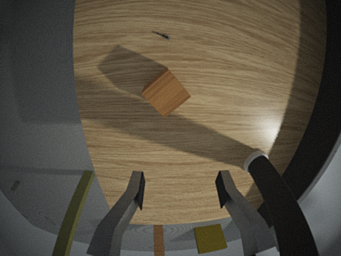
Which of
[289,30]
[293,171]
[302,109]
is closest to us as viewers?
[289,30]

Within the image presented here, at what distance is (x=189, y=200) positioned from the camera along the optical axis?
1.644ft

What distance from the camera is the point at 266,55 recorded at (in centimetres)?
27.4

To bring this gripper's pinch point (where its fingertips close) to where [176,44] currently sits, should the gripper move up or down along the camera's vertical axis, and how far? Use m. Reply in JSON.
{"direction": "up", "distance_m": 0.209}

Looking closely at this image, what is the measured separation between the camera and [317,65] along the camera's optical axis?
28.0 centimetres

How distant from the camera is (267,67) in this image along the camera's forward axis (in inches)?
11.35

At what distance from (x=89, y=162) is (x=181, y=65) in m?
1.513

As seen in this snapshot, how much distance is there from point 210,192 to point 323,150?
455 millimetres

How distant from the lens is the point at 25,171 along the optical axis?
142.9 centimetres

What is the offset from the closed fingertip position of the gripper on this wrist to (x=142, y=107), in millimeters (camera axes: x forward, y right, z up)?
(194, -70, 88)

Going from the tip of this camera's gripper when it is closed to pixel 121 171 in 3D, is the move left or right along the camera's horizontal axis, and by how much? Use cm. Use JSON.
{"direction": "left", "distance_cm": 15.3}

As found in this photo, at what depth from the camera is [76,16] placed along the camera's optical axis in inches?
7.96

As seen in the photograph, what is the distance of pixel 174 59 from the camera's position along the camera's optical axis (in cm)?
27.4

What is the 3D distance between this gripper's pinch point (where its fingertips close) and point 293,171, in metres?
0.614

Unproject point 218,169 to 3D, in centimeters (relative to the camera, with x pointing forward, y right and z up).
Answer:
(43.0, 15.1, -12.8)

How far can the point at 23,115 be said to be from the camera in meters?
1.050

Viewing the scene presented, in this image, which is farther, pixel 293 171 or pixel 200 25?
pixel 293 171

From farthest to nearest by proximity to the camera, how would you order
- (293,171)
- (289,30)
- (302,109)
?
(293,171), (302,109), (289,30)

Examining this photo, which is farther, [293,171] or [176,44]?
[293,171]

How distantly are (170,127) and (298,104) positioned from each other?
42.0 centimetres

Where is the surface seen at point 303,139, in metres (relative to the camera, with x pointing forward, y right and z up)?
(0.405, 0.521, -0.043)

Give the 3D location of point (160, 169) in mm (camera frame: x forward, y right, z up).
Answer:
(407, -28, -117)

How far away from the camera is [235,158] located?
16.34 inches

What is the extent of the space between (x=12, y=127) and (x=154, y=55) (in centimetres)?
215.0

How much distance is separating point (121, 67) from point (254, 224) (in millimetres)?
316

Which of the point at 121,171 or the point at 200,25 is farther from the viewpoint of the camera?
the point at 121,171

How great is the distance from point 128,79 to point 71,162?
62.87 inches
